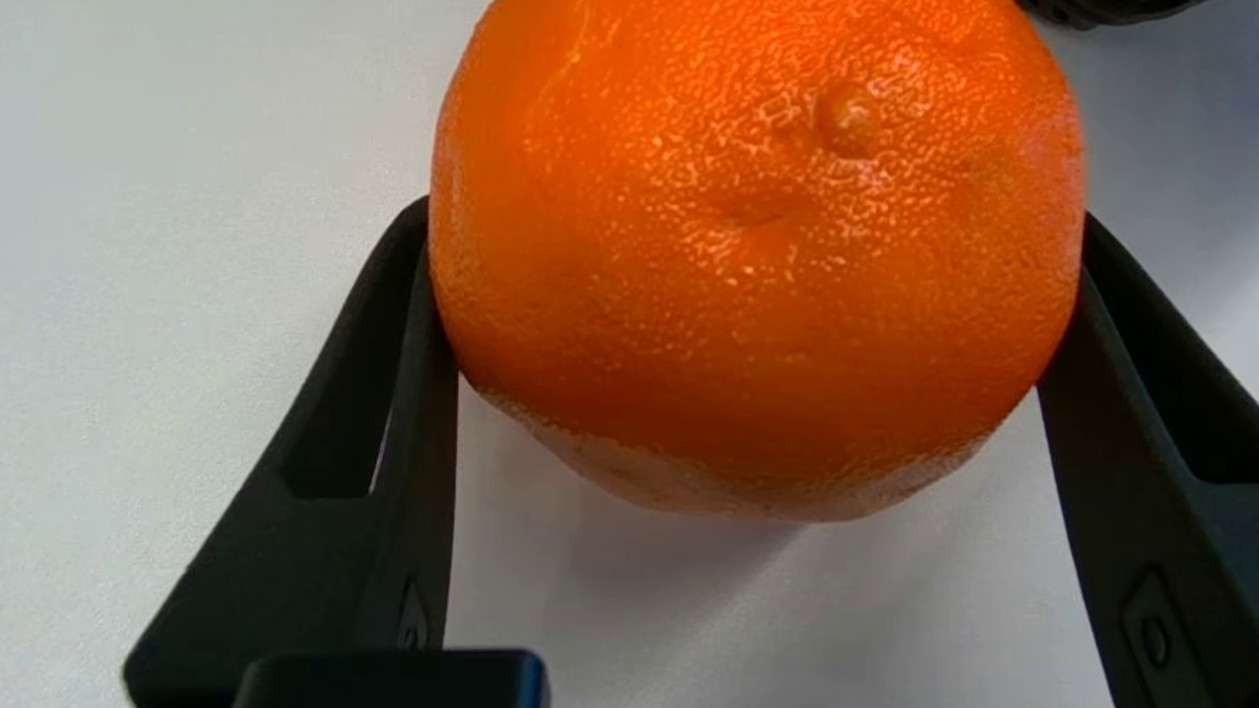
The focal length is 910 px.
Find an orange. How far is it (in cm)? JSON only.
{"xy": [756, 185], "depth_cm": 7.6}
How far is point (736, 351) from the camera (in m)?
0.076
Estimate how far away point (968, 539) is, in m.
0.149
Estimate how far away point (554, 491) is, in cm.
14.0
